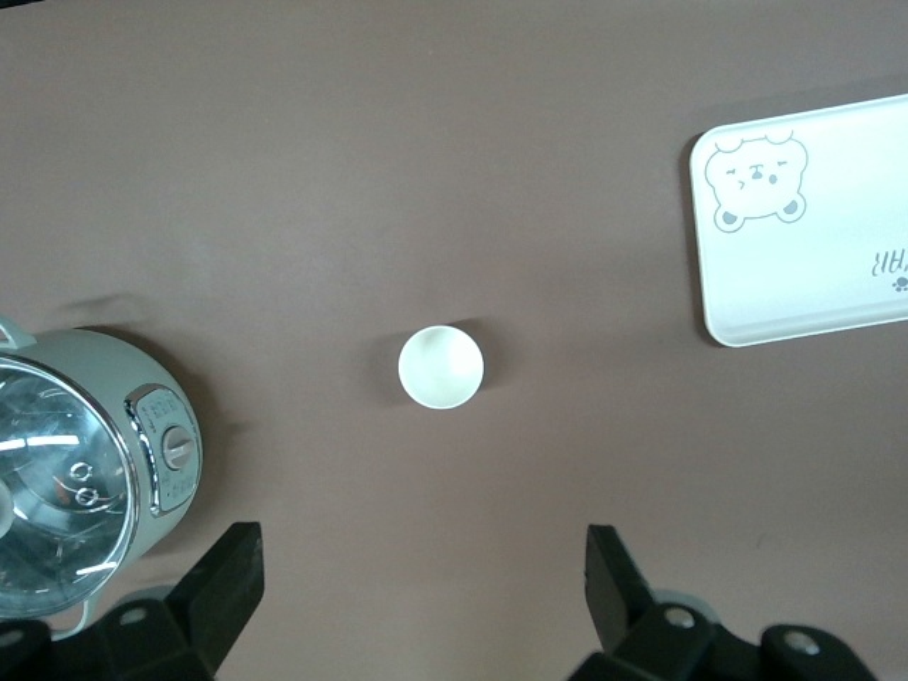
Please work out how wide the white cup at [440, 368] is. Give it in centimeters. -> around 7.6 cm
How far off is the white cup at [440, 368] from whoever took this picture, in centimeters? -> around 50.0 cm
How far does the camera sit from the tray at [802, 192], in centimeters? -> around 55.1 cm
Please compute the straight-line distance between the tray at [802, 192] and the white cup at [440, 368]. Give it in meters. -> around 0.407 m
